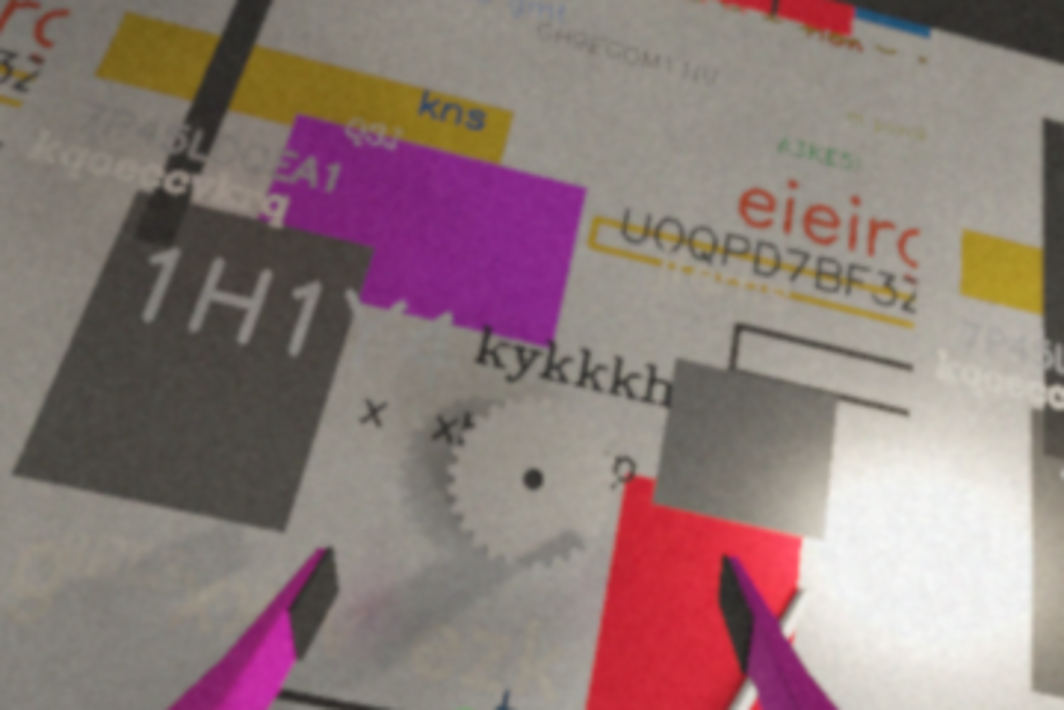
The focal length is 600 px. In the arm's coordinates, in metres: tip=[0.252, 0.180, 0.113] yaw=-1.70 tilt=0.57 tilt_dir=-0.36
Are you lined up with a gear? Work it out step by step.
Gear: at (503, 495)
Where the gripper would land: (514, 554)
Offset right in the image ≈ -0.004 m
Offset up in the image ≈ 0.019 m
Image right, in the arm's axes = (cos(yaw), sin(yaw)) = (cos(-1.70), sin(-1.70)) = (-0.129, -0.992)
Image up, in the arm's axes = (-sin(yaw), cos(yaw)) = (0.992, -0.129)
Move = offset right * image right + offset up * image up = -0.004 * (-0.129, -0.992) + 0.019 * (0.992, -0.129) = (0.019, 0.002) m
Goal = tip + move = (0.252, 0.180) + (0.019, 0.002) = (0.271, 0.182) m
Length of the move = sqrt(0.019^2 + 0.002^2) = 0.019 m
Lined up (within 0.02 m)? 0.019 < 0.02, so yes
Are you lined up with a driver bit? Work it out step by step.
Driver bit: at (740, 708)
Where the gripper would land: (514, 554)
Offset right in the image ≈ 0.074 m
Offset up in the image ≈ -0.046 m
Image right, in the arm's axes = (cos(yaw), sin(yaw)) = (cos(-1.70), sin(-1.70)) = (-0.129, -0.992)
Image up, in the arm's axes = (-sin(yaw), cos(yaw)) = (0.992, -0.129)
Move = offset right * image right + offset up * image up = 0.074 * (-0.129, -0.992) + (-0.046) * (0.992, -0.129) = (-0.055, -0.067) m
Goal = tip + move = (0.252, 0.180) + (-0.055, -0.067) = (0.197, 0.113) m
Length of the move = sqrt((-0.055)^2 + (-0.067)^2) = 0.087 m
Lined up (within 0.02 m)? 0.087 >= 0.02, so no
